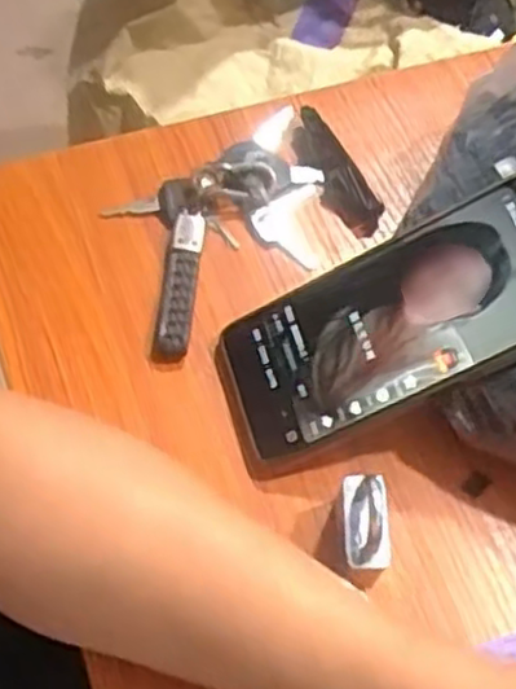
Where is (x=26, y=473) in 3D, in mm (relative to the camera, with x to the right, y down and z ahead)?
(-86, 47, 327)

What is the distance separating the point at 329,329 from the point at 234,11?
22.81 inches

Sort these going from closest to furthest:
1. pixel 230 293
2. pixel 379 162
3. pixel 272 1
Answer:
pixel 230 293, pixel 379 162, pixel 272 1

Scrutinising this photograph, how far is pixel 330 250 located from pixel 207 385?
107 mm

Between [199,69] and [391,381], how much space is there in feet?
1.932

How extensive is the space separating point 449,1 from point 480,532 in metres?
0.718

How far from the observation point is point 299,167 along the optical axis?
1.587 feet

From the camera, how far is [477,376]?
37.3 centimetres

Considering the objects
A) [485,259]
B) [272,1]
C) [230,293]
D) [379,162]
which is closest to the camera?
[485,259]

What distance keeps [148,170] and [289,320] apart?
13.2cm

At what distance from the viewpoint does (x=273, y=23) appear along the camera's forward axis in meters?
0.899

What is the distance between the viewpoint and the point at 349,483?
14.78 inches

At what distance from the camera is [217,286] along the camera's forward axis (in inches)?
17.89

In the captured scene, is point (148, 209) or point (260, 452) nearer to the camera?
point (260, 452)

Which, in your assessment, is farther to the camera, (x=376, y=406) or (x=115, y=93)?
(x=115, y=93)

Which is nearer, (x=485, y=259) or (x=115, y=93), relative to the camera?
(x=485, y=259)

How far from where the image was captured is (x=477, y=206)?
1.290ft

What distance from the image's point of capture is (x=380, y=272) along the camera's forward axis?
15.77 inches

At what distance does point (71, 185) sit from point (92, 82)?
0.459 meters

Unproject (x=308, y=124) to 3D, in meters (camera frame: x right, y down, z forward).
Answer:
(0.029, -0.128, 0.501)

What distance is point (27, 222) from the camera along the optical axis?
47.2cm

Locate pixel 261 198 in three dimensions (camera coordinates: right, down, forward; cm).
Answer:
(0.2, -7.9, 47.0)

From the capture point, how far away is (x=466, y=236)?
0.391 metres
